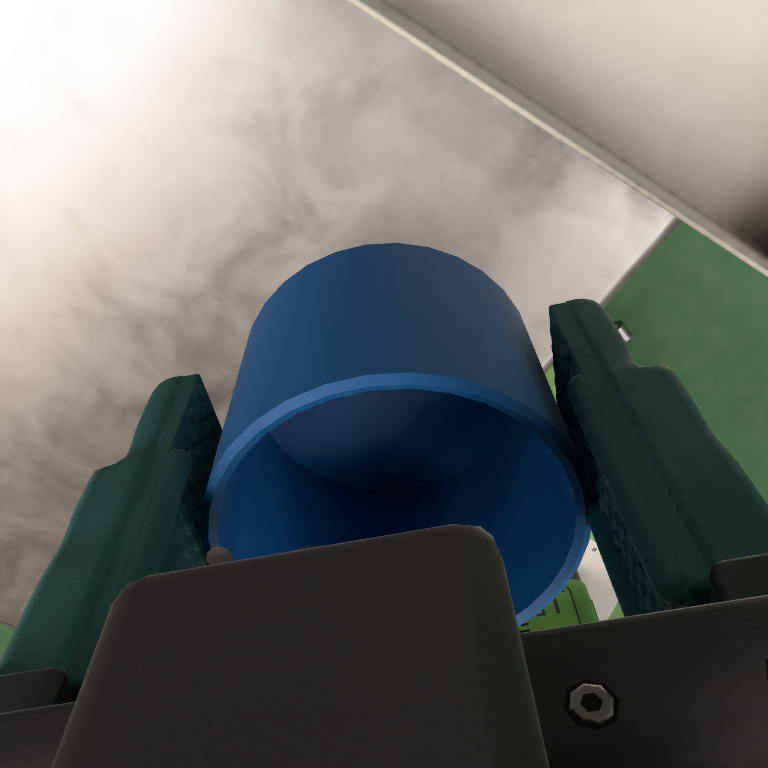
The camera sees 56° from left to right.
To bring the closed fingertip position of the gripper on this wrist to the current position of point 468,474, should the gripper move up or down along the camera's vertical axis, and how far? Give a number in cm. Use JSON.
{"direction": "down", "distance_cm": 2.2}

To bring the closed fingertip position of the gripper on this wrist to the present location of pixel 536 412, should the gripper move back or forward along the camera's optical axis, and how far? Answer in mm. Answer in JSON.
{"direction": "back", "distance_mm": 40}

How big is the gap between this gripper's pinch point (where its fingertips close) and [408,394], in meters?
0.02

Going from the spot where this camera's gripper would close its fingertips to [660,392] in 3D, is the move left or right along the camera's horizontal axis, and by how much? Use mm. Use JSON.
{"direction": "right", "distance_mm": 44}

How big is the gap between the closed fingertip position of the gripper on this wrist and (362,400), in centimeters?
2.0

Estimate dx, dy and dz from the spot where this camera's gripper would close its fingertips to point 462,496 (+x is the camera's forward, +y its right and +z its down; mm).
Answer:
(24, 20, 27)

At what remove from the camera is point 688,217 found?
334 millimetres

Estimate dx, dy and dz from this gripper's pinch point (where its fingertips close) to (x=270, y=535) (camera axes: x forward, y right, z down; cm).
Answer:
(0.0, -2.5, 3.2)

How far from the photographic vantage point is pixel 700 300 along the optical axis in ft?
4.66

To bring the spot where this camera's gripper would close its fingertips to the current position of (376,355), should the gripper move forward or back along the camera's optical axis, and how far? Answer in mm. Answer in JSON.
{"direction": "back", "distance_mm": 40}

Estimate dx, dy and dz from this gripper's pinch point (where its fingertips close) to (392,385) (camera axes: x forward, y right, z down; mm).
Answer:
(-45, 2, -2)

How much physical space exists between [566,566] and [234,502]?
0.07 m

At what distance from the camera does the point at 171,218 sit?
1.373ft

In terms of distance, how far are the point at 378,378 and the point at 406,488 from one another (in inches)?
3.35

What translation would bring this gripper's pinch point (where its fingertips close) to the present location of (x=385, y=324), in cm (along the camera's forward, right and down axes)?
(-3.1, 0.0, -1.2)

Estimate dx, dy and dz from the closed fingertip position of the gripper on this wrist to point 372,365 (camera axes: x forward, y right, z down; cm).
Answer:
(-4.3, -0.2, -0.5)

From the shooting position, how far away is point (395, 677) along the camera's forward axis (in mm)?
45

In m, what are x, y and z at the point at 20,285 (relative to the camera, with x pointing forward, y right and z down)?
(0.439, -0.223, -0.060)

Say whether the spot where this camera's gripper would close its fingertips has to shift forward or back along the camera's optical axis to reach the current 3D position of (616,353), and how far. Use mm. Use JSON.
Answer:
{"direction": "back", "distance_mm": 31}

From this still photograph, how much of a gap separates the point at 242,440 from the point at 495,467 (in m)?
0.08
